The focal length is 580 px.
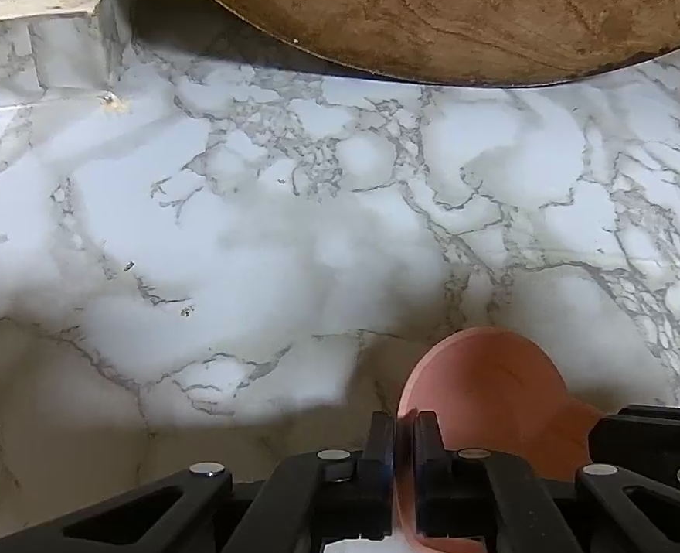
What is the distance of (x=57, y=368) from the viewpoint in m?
0.19

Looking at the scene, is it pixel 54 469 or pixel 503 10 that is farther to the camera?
pixel 503 10

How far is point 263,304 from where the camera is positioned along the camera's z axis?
21.3 centimetres

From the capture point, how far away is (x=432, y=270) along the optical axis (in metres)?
0.23

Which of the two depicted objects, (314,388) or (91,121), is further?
(91,121)

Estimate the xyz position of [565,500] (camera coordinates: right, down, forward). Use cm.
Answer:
(3.8, 3.9, 8.9)

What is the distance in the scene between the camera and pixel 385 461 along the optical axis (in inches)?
4.37

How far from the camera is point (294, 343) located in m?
0.20

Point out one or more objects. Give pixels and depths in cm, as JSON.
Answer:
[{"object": "pink bowl", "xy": [487, 384], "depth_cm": 15.9}, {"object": "marble counter", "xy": [216, 252], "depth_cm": 22.3}]

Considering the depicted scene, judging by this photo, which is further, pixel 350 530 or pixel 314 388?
pixel 314 388

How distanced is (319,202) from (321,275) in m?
0.04

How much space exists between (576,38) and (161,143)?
0.21 m

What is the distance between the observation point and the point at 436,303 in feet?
0.72

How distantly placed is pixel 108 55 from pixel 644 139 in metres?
0.29

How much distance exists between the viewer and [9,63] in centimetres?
23.8

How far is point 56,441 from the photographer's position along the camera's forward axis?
0.18 metres

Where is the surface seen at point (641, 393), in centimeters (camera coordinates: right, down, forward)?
(11.9, 4.7, 20.5)

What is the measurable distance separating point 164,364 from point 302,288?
59mm
